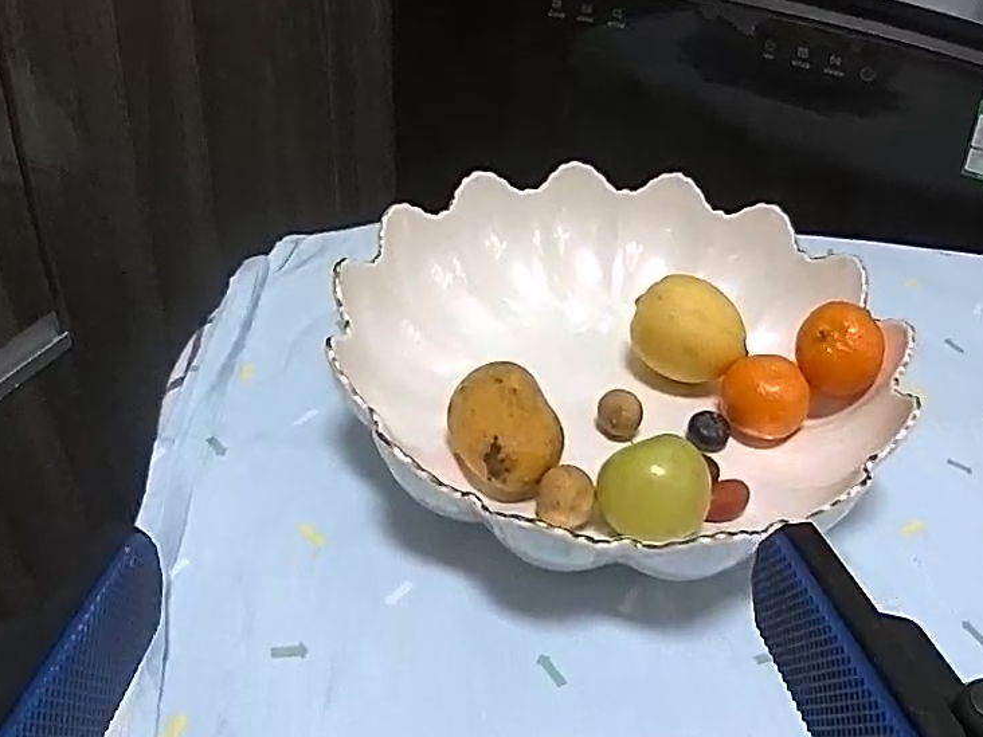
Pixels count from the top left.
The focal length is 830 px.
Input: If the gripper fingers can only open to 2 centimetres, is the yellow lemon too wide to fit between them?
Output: Yes
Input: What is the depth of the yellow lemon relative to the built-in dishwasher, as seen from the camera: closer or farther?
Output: closer
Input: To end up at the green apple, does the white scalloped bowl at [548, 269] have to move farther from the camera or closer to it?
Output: closer
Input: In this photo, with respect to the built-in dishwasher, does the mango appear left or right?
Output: left
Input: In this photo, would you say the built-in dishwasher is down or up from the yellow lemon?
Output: up
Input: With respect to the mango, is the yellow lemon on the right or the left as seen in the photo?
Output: right
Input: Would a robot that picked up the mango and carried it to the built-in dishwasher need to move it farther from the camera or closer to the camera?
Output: farther
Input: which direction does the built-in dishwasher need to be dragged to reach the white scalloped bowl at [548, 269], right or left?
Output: left
